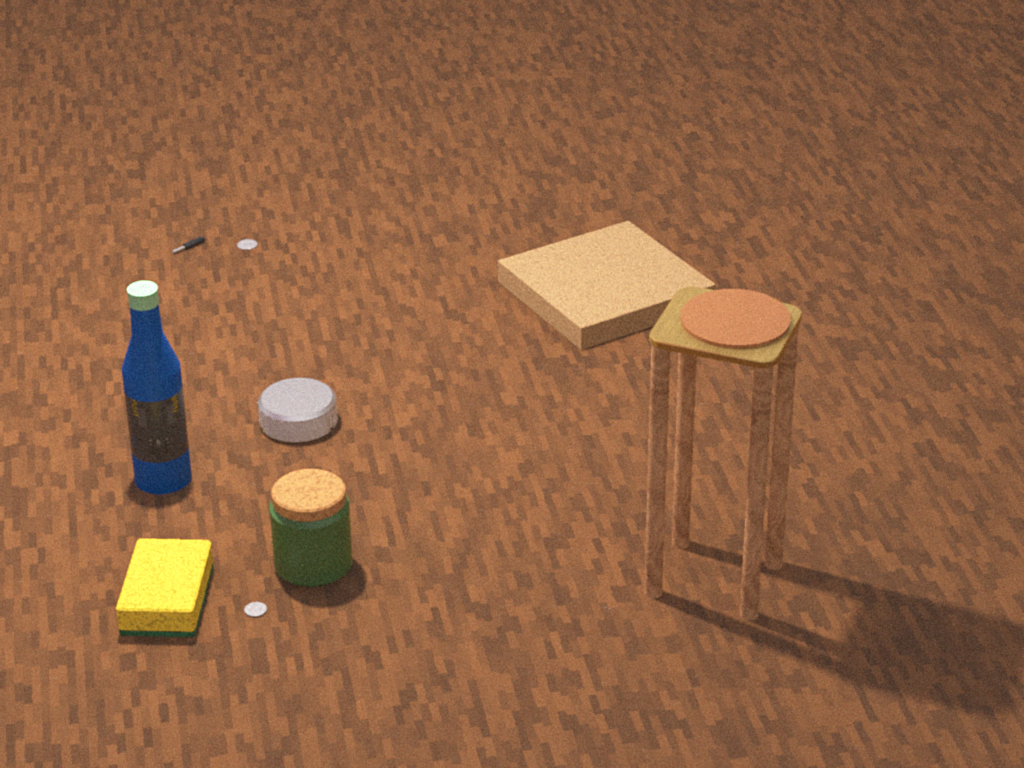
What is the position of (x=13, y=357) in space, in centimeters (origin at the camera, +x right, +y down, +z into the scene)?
(-57.1, -3.0, 260.9)

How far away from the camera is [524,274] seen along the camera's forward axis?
2.700m

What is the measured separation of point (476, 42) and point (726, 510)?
3.955ft

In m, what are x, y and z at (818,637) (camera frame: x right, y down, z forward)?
(0.292, 0.242, 2.170)

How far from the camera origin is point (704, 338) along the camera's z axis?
2059 millimetres

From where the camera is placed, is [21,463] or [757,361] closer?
[757,361]

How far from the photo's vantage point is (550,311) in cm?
264.9

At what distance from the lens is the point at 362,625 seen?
219.1cm

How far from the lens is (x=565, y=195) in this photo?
293.1 centimetres

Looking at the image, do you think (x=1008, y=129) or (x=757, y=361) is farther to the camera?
(x=1008, y=129)

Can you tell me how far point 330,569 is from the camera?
7.319 feet

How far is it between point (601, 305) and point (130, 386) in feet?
1.954

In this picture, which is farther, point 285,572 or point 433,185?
point 433,185

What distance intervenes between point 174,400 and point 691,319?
1.866ft

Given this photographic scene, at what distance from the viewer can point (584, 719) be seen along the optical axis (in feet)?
6.804

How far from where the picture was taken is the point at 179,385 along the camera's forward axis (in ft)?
7.647

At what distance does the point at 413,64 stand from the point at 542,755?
4.857ft
